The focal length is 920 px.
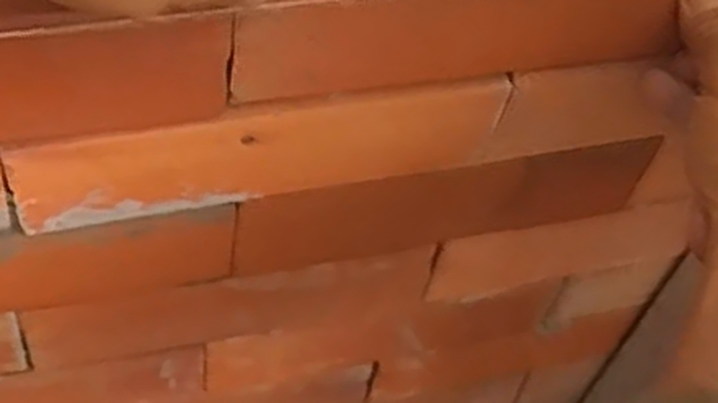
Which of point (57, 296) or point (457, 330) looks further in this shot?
point (457, 330)

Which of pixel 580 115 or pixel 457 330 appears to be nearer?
pixel 580 115

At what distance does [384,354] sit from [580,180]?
0.178 meters

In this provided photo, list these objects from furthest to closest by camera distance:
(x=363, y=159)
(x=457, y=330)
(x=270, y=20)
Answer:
(x=457, y=330) → (x=363, y=159) → (x=270, y=20)

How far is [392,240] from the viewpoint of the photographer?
51.0cm

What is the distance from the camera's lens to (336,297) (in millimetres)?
539

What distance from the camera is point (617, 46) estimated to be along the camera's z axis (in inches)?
17.05

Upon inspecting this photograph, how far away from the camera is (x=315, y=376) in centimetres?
60.4

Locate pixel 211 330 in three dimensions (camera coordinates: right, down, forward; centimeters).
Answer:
(-8.5, 7.4, 52.4)

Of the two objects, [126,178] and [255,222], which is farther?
[255,222]

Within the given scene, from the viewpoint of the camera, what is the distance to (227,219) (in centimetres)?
44.8

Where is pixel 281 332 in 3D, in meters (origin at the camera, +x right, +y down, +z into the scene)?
(-0.046, 0.078, 0.549)

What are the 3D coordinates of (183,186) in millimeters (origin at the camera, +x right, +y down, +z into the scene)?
(-81, -7, 418)

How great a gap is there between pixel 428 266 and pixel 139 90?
0.234 m

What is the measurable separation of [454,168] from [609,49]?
93 millimetres

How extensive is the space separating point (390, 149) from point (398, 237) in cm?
7.7

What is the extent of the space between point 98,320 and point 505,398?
368mm

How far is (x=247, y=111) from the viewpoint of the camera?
0.395 meters

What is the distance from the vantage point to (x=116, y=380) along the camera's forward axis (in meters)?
0.534

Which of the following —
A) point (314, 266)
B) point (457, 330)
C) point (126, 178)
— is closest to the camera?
point (126, 178)

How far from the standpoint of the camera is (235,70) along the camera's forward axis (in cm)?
37.2

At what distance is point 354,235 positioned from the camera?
0.495 meters

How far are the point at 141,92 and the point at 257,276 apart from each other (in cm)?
16.2
